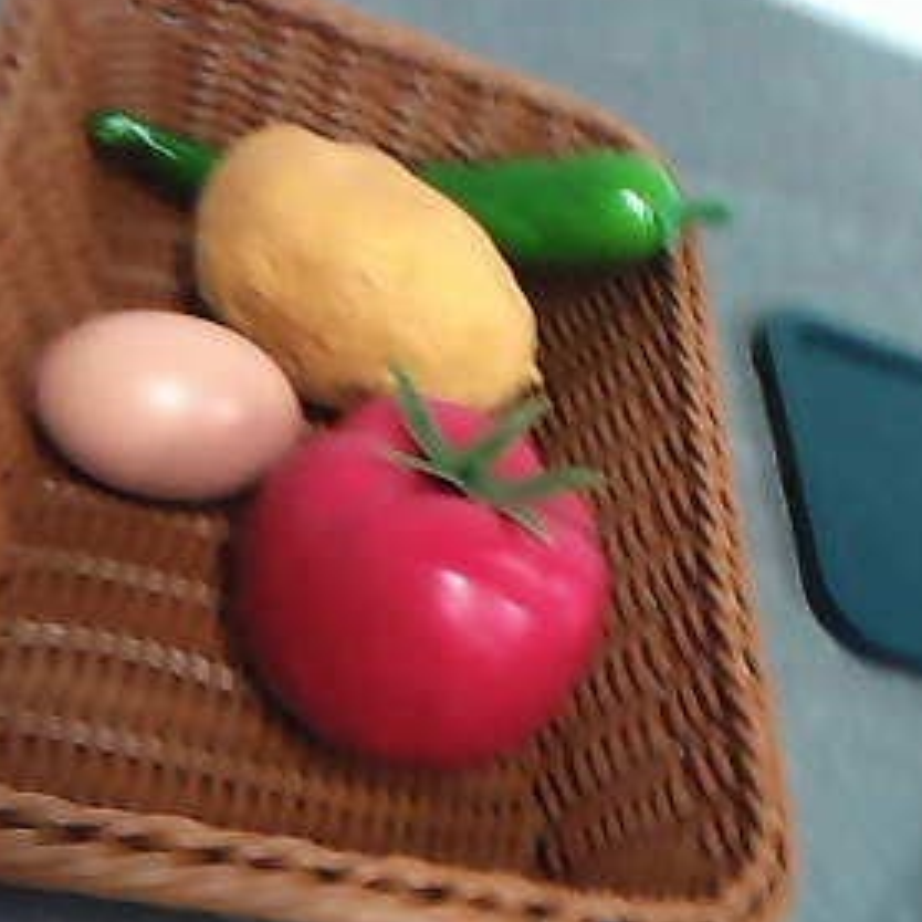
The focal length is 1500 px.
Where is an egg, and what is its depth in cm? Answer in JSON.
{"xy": [167, 402], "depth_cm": 33.7}
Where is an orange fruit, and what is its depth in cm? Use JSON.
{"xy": [366, 263], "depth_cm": 36.7}
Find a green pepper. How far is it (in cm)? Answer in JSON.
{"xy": [555, 210], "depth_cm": 42.4}
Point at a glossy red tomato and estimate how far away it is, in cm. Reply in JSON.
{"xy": [419, 601], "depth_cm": 29.5}
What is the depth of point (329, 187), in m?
0.37
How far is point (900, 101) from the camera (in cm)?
74.3
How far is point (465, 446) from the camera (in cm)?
32.4
